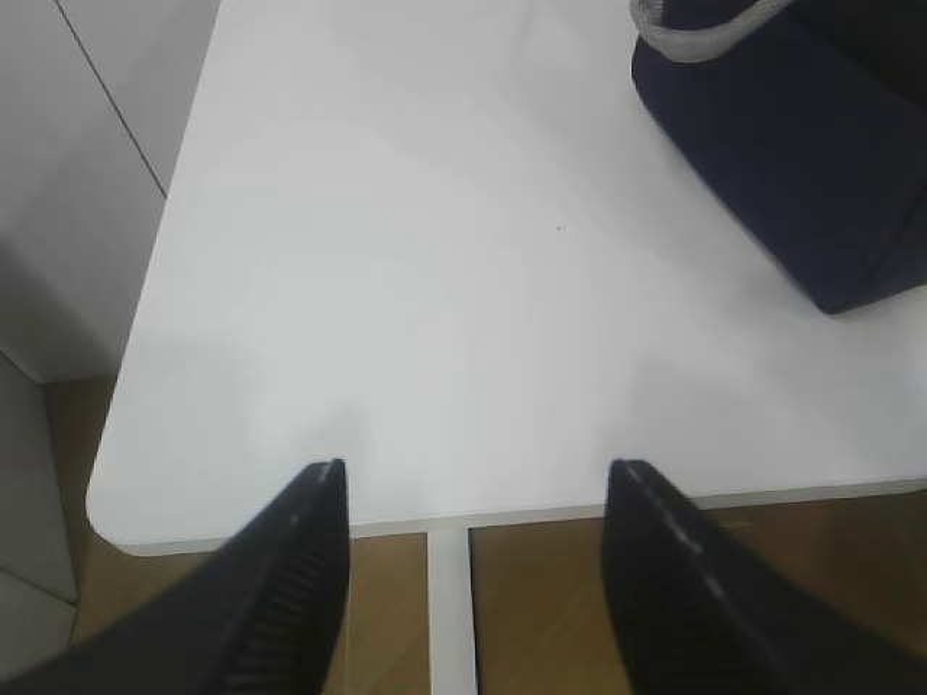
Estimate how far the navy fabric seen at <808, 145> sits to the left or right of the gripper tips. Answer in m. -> right by 0.159 m
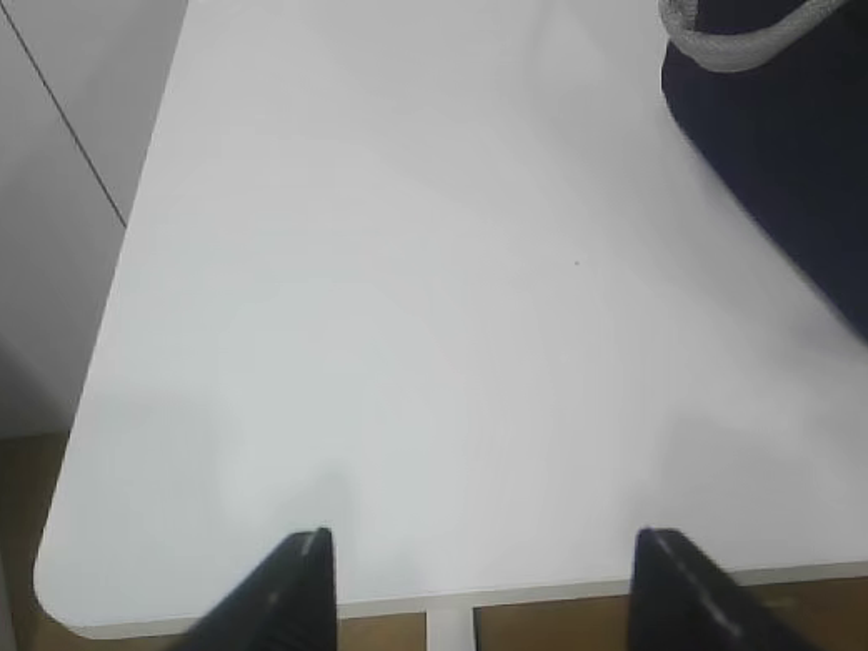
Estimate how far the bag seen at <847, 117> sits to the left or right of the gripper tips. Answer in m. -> right by 0.150 m
